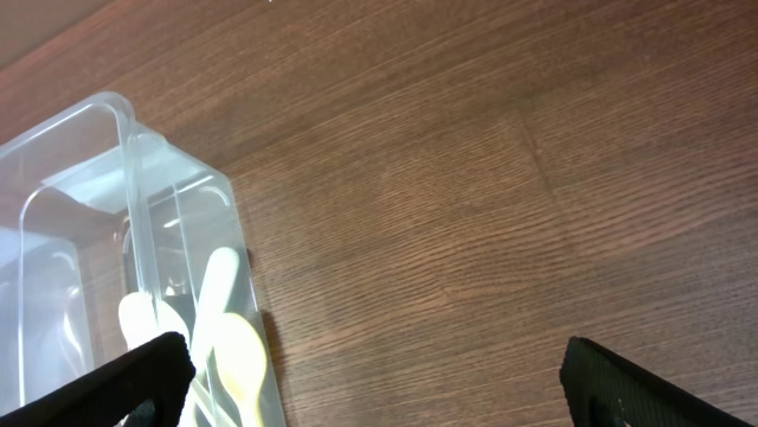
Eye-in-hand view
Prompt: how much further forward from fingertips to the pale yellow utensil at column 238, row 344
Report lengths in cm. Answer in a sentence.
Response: The along-axis distance from the fingertips to the pale yellow utensil at column 238, row 344 works out to 11.9 centimetres.

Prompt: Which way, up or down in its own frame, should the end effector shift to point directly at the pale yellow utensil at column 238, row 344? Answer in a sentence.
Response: In the end effector's frame, pointing straight at the pale yellow utensil at column 238, row 344 requires the gripper to move down.

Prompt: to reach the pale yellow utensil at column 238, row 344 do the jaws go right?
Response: No

